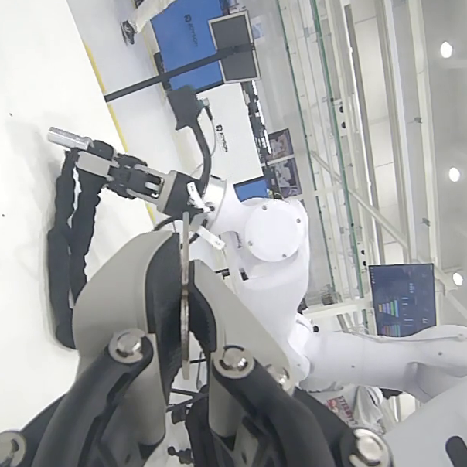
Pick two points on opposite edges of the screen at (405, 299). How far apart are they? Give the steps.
Physical size: about 63.9 cm
Edge pixels: (371, 301), (436, 298)
Apparent size = sqrt((436 - 371)^2 + (301 - 298)^2) = 65 px
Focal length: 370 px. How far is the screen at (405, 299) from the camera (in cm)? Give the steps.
Depth = focal length * physical size / apparent size = 370 * 63.9 / 65 = 363.7 cm
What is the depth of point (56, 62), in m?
0.563
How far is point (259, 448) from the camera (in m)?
0.076
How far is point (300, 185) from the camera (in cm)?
589.1
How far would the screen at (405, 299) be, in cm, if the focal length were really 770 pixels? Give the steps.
Depth = focal length * physical size / apparent size = 770 * 63.9 / 65 = 757.0 cm
